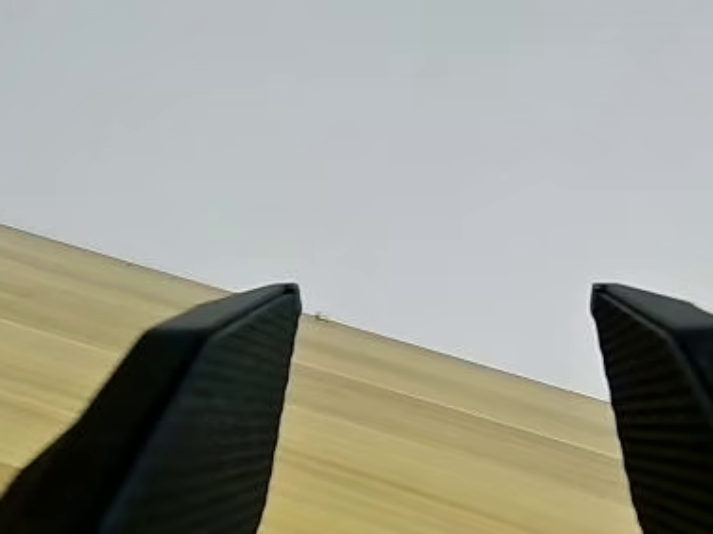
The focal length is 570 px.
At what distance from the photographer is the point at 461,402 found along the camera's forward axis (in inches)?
21.71

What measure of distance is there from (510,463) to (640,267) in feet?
1.110

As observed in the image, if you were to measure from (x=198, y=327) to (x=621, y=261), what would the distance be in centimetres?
67.5

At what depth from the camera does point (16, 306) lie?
56.1 cm

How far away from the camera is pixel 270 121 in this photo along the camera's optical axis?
754mm

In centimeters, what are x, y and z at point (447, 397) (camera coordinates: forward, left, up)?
(55.5, -8.9, -12.7)

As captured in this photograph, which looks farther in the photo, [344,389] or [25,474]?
[344,389]

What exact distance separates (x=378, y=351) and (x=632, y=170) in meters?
0.371

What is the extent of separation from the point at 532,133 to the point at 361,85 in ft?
0.728

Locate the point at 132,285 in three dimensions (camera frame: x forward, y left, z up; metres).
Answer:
(0.699, 0.248, -0.020)

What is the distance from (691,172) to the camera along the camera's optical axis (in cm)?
62.2

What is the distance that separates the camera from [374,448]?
1.398ft

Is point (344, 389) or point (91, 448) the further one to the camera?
point (344, 389)

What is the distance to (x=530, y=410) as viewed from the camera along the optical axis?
0.570m

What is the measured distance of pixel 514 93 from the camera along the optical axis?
2.184ft

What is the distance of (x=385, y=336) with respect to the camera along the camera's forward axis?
2.440ft

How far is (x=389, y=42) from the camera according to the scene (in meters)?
0.698

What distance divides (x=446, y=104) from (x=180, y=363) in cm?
66.7

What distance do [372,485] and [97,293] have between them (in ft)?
1.300

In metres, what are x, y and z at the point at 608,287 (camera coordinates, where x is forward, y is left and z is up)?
(0.092, -0.042, -0.004)
